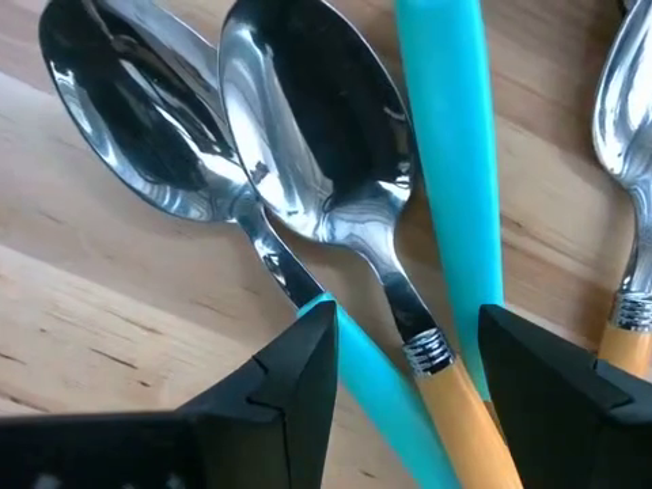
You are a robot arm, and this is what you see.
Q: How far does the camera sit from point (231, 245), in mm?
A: 120 mm.
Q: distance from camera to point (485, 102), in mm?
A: 92 mm.
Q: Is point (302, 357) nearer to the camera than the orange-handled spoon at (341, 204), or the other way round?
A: Point (302, 357).
